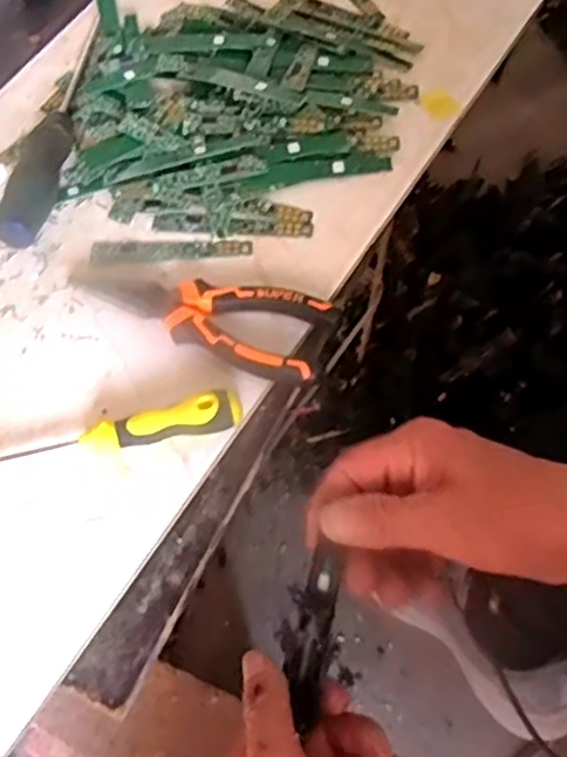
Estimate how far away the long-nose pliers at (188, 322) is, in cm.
42.4
